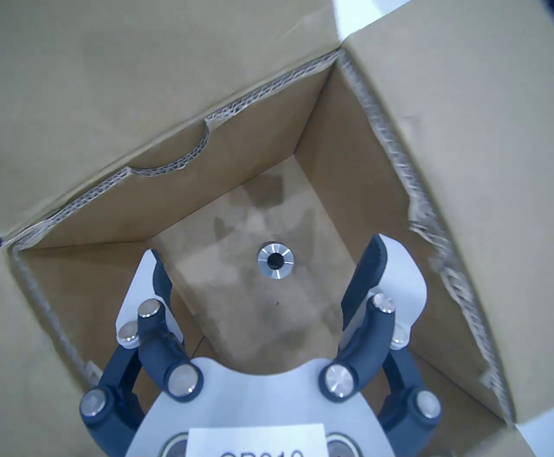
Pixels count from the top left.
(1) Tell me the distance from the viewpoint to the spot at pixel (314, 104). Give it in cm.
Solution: about 17.0 cm
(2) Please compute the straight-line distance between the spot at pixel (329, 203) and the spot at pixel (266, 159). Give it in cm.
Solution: about 9.4 cm
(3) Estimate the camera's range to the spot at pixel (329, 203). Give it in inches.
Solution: about 10.2 in
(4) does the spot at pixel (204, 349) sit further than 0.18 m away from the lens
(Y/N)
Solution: Y
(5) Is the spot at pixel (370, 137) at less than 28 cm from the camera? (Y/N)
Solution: Y
